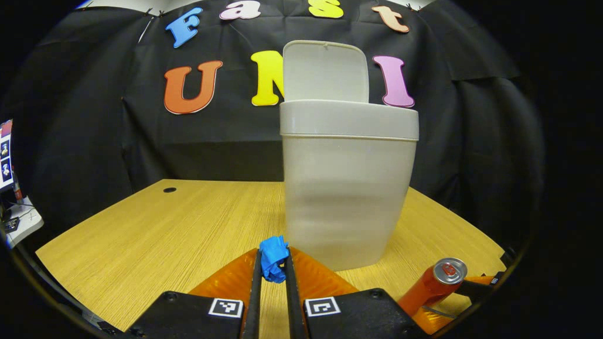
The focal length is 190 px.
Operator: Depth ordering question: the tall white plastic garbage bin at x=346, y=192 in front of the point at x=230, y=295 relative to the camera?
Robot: No
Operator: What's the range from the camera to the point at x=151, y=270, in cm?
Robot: It's 18.2 cm away.
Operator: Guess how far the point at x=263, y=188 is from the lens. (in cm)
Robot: Its depth is about 60.5 cm.
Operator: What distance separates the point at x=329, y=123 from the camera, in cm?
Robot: Roughly 17.4 cm.
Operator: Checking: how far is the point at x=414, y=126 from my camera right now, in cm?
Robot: Looks like 18.5 cm.
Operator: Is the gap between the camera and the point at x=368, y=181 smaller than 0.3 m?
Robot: Yes
